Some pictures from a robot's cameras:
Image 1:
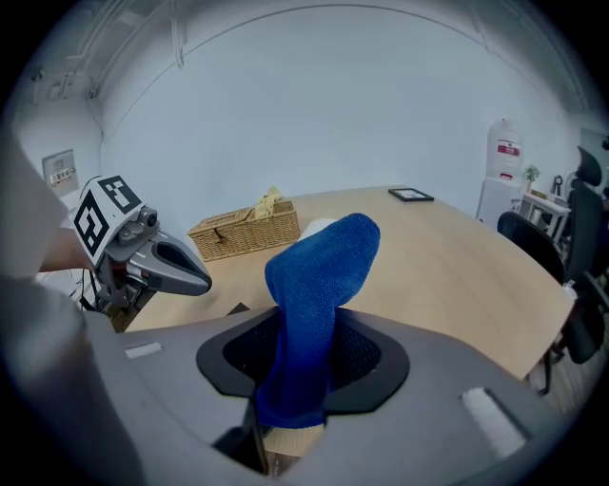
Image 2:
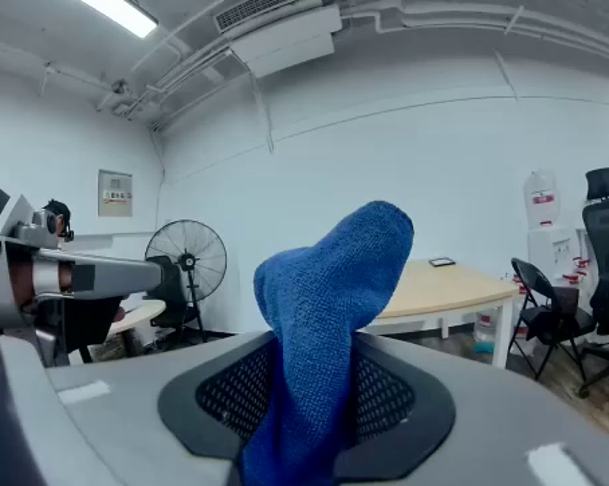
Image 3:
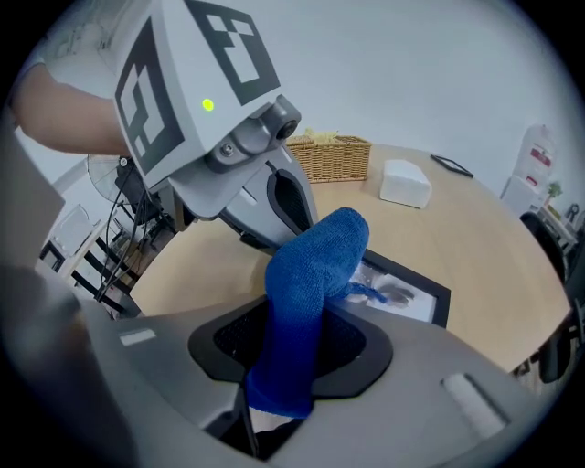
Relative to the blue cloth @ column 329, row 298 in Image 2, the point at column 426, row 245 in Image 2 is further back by 1468 millimeters.
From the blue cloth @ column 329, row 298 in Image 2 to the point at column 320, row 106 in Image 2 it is 2208 millimeters.
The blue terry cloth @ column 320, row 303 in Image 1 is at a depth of 85 millimeters.
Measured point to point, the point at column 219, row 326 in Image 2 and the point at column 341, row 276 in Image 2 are 2717 millimeters apart.
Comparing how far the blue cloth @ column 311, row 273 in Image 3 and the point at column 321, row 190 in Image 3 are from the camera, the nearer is the blue cloth @ column 311, row 273 in Image 3.
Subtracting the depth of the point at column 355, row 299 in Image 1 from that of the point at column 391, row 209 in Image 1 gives 284 millimeters.
